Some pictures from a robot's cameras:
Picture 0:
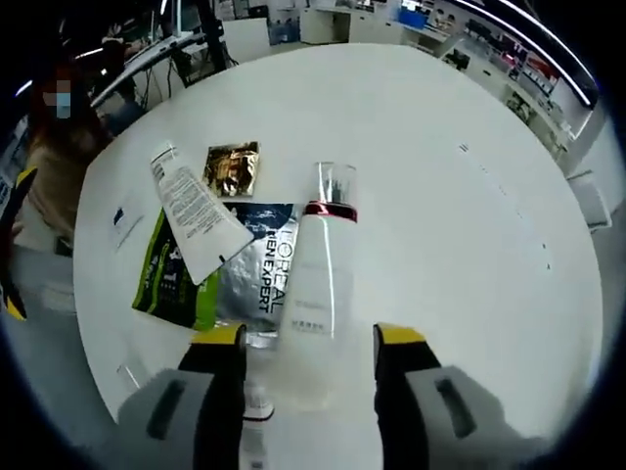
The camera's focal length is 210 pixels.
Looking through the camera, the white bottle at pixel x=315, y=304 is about 11.8 cm away.
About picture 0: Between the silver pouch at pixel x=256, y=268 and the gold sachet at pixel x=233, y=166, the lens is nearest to the silver pouch.
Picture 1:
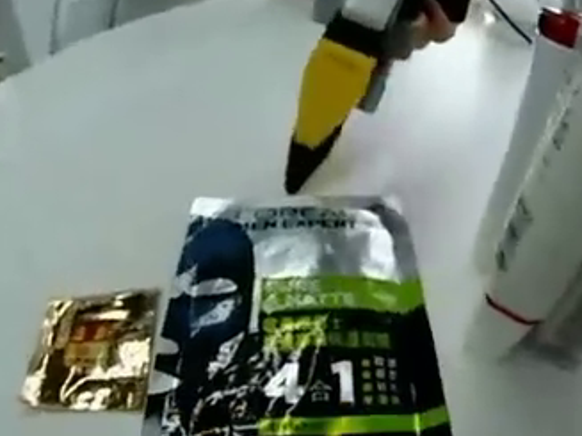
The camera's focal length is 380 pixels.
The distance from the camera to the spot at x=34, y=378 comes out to 13.5 cm.
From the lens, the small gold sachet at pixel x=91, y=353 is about 14.7 cm away.
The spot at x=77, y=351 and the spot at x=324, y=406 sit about 11.5 cm from each other.
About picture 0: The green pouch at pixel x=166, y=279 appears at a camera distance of 14.8 cm.
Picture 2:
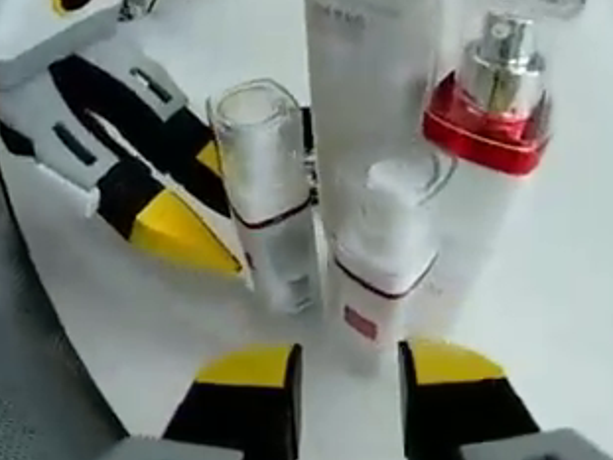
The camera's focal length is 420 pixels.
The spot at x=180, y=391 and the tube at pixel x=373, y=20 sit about 18.4 cm from each other.
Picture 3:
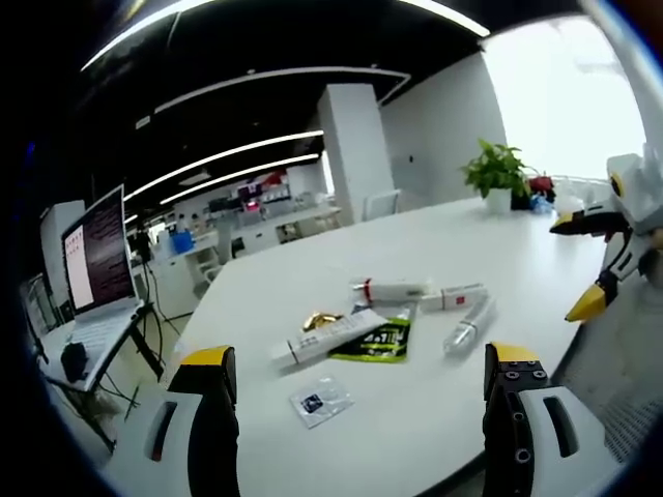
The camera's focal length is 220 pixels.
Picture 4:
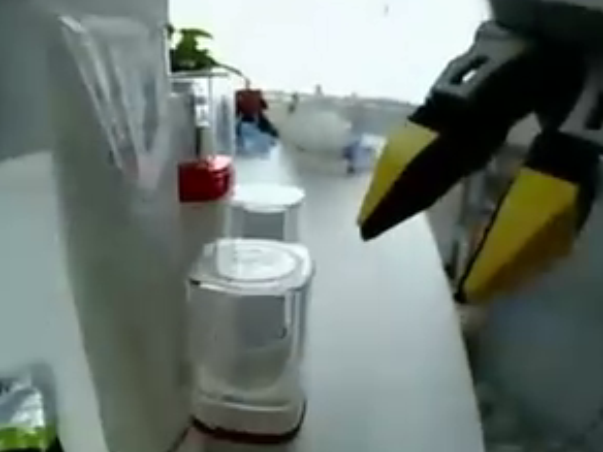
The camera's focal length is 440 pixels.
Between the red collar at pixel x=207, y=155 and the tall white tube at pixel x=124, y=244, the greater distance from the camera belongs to the red collar.
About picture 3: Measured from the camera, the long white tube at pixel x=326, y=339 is 30.2 cm away.
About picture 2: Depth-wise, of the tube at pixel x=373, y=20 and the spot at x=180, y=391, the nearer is the tube at pixel x=373, y=20.
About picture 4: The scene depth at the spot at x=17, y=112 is 234.3 cm.
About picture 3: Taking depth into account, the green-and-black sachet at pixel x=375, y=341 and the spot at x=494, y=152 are 107.6 cm apart.
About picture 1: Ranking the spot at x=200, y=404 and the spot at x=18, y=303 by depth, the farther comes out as the spot at x=18, y=303.
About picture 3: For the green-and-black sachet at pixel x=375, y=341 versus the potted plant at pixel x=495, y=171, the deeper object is the potted plant.
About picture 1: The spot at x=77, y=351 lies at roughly 14.7 cm from the camera.
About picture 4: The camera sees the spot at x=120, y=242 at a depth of 11.0 cm.
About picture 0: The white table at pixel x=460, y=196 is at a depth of 18.4 cm.
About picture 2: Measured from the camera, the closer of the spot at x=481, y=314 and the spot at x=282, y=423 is the spot at x=282, y=423.
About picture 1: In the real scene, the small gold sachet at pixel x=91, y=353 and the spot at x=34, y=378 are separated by 3.4 cm, point to point.
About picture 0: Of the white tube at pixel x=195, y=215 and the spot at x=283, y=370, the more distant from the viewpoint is the white tube at pixel x=195, y=215.
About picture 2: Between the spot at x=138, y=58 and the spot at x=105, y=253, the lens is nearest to the spot at x=138, y=58.
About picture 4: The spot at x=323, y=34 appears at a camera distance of 214.2 cm.
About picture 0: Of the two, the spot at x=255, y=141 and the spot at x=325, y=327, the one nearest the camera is the spot at x=325, y=327.
